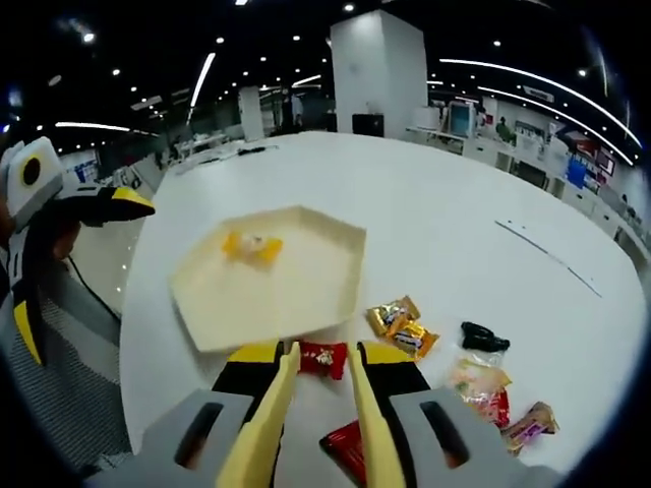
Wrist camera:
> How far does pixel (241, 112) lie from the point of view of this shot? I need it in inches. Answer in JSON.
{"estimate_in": 177.7}
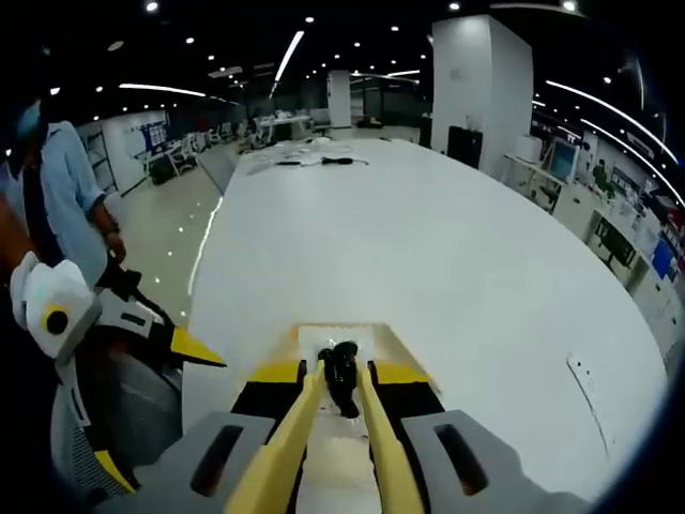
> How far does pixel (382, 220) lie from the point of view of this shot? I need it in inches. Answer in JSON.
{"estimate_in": 21.1}
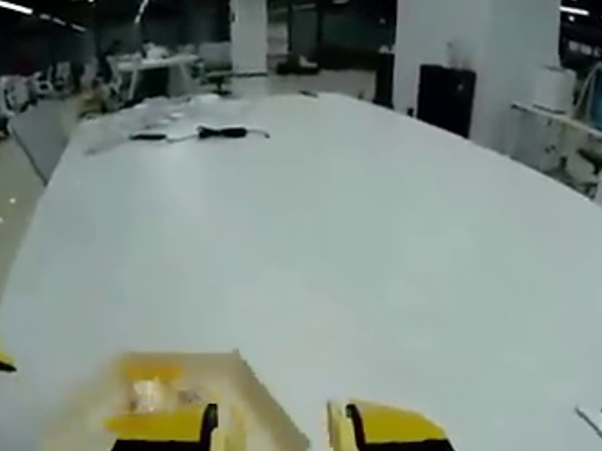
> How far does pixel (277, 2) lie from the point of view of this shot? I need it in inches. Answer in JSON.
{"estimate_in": 205.2}
